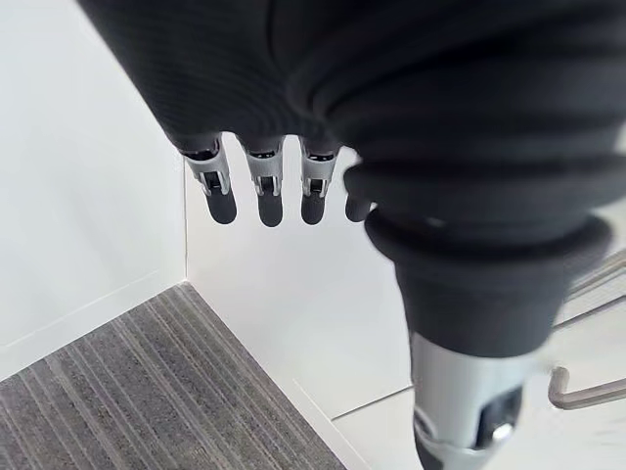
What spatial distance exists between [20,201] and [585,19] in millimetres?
409

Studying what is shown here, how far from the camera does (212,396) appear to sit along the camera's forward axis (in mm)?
559

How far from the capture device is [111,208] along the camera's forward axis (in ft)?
1.234

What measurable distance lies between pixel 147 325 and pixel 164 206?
28.5 centimetres

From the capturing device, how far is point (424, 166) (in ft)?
0.175

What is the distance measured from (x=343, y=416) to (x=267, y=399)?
165mm

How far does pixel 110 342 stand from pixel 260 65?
66.5cm

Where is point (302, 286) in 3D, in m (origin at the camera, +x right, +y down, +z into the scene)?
(-0.023, 0.057, 0.395)

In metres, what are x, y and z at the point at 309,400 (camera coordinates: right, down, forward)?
(-0.020, 0.295, 0.555)

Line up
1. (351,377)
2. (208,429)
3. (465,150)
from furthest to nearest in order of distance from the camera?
(208,429) > (351,377) > (465,150)

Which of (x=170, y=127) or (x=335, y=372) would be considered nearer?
(x=170, y=127)

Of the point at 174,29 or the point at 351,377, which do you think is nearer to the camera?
the point at 174,29

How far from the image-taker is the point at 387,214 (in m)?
0.066

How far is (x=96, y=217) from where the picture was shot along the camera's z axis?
0.372m

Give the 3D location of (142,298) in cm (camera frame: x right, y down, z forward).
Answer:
(-36.5, 11.3, 61.0)

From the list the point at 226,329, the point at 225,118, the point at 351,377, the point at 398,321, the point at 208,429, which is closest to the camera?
the point at 225,118

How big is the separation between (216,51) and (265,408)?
24.81 inches

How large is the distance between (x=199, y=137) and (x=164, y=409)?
1.924ft

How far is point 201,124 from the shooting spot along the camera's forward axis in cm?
8.5

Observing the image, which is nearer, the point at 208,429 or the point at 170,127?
the point at 170,127

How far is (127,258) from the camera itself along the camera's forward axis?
491 millimetres

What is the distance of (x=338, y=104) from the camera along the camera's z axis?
6.1cm

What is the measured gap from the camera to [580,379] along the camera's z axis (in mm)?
192
